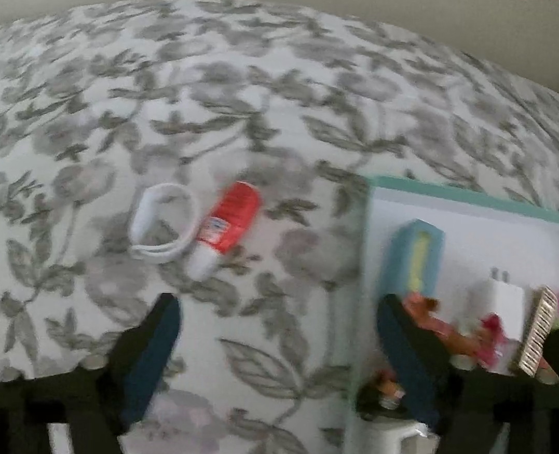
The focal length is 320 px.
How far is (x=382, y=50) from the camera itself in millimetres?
329

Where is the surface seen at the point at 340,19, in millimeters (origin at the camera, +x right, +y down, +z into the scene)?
(81, -273, 352)

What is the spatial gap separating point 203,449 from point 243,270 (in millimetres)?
126

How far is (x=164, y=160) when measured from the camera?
0.812 ft

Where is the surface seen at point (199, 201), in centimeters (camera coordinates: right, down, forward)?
(-5.6, -1.7, 21.6)

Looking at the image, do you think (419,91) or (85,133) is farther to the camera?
(419,91)

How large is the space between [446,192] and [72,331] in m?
0.297

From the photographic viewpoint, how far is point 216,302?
20.5 cm

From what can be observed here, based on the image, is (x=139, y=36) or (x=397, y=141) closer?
(x=397, y=141)

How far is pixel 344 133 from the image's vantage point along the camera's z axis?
0.266 meters

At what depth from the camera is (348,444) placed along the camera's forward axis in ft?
0.511

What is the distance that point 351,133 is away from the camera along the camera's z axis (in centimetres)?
26.7

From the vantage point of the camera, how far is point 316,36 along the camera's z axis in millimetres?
330

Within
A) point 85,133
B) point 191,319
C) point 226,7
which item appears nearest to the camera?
point 191,319

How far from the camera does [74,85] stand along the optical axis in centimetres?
28.6

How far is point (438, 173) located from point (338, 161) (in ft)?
0.312

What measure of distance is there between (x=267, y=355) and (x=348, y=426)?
0.069 metres
